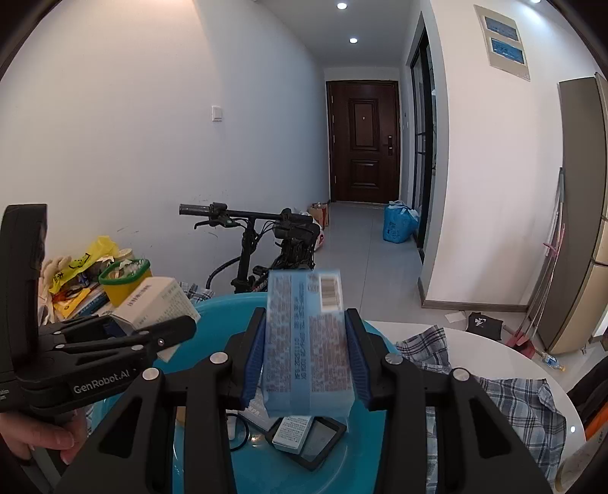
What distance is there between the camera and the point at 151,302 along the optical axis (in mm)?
135

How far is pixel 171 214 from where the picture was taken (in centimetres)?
92.4

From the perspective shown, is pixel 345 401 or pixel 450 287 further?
pixel 450 287

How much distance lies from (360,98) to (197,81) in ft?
10.437

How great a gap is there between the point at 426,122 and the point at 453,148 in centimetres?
103.9

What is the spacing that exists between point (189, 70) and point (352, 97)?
3.213 metres

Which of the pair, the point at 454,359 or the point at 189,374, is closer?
the point at 189,374

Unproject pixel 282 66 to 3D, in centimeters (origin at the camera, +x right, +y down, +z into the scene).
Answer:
(-19.2, -177.3, 168.3)

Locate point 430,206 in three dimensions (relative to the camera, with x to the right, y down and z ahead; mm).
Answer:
(1271, -470, 2055)

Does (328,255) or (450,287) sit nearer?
(450,287)

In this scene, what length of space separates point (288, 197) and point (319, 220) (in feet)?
2.127

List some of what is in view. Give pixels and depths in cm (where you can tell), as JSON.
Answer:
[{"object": "slim pale box", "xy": [293, 431], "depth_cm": 18.7}, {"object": "white counter", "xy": [494, 353]}, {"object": "light blue soft packet", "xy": [308, 342], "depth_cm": 10.4}]

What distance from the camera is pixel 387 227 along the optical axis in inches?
97.45

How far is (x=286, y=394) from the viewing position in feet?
0.296

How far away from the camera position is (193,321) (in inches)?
6.27

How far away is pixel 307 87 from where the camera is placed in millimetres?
2377

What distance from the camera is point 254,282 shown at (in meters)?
0.890

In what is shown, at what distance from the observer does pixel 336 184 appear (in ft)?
13.007
